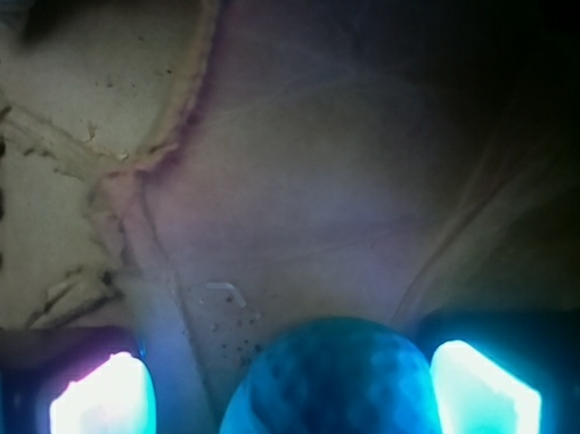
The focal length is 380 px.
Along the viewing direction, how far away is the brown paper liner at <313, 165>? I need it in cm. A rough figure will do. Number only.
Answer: 7
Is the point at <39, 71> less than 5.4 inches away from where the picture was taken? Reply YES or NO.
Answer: YES.
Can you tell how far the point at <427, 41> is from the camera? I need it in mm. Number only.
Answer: 67
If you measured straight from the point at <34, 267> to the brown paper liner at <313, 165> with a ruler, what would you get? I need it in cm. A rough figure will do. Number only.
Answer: 5
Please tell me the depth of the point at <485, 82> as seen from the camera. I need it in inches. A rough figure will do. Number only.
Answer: 3
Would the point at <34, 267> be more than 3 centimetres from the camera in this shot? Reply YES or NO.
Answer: YES.
